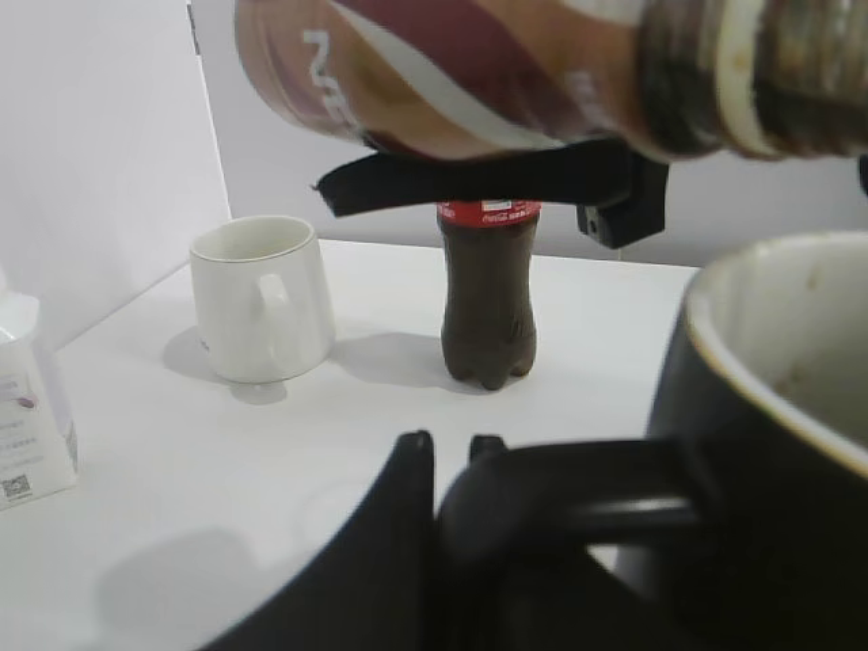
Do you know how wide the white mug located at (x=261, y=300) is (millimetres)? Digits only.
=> 87
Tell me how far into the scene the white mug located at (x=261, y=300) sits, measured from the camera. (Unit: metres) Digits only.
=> 0.419
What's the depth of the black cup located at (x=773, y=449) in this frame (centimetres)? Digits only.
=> 6.5
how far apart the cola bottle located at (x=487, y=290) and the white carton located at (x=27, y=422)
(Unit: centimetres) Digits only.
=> 25.5
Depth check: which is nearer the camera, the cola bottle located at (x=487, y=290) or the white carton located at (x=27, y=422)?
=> white carton
